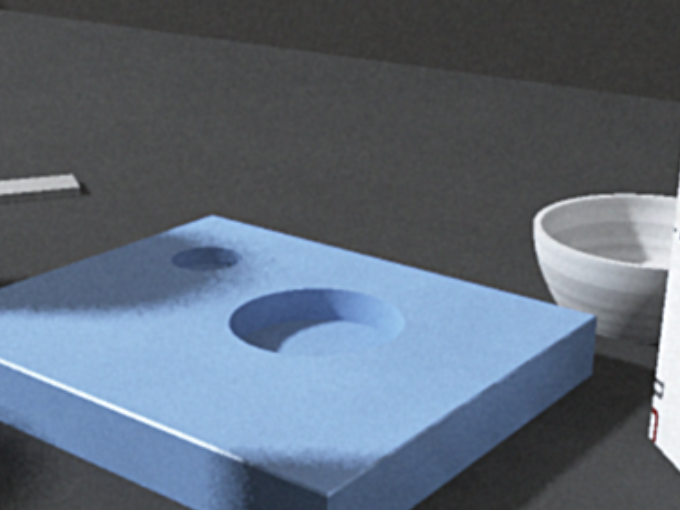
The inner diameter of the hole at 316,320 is 4.6 cm.
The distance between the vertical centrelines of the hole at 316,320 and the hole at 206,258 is 5.8 cm.
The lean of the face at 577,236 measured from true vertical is 19 deg.
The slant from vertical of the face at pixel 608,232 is 19 deg.
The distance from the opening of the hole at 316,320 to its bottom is 0.9 cm.
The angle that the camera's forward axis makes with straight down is 70 deg.
